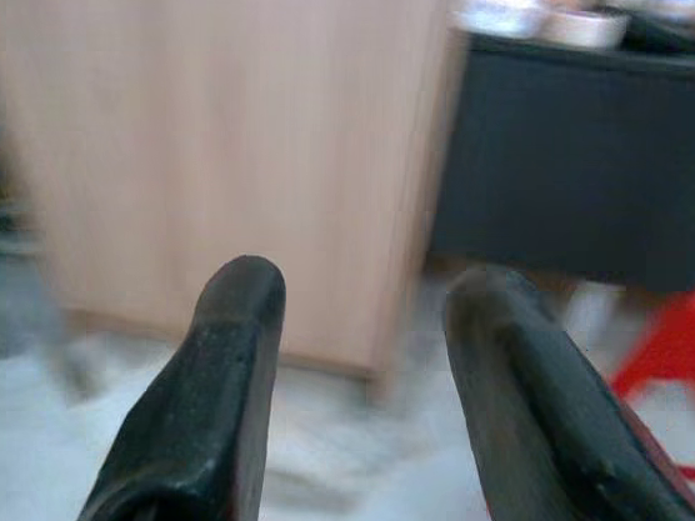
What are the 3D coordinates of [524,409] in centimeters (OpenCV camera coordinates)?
(2.3, 1.9, 6.7)

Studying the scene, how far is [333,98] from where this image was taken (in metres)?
0.563

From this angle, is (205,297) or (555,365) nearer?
(555,365)

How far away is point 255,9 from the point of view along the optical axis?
20.45 inches

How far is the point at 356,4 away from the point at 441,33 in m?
0.089

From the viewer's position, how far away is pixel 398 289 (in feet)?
2.341

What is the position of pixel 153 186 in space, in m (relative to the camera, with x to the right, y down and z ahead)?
(-0.257, -0.098, 0.666)

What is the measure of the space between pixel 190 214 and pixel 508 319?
2.141 feet

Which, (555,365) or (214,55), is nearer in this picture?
(555,365)

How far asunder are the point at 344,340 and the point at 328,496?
8.92 inches

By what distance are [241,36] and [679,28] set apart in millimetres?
637

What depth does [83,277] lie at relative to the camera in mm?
787

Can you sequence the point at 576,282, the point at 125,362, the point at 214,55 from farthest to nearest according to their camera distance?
1. the point at 576,282
2. the point at 125,362
3. the point at 214,55

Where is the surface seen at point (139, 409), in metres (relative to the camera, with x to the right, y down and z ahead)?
(-0.026, 0.018, 0.061)

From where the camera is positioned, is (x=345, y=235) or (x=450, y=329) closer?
(x=450, y=329)

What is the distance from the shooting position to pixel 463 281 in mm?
102

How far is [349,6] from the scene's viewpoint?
0.506 m

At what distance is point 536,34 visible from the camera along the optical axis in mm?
691

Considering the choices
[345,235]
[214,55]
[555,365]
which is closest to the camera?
[555,365]

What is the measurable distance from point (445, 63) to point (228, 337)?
521mm

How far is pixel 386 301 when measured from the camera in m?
0.729

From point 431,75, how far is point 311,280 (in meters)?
0.319

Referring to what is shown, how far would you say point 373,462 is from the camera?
77.6cm
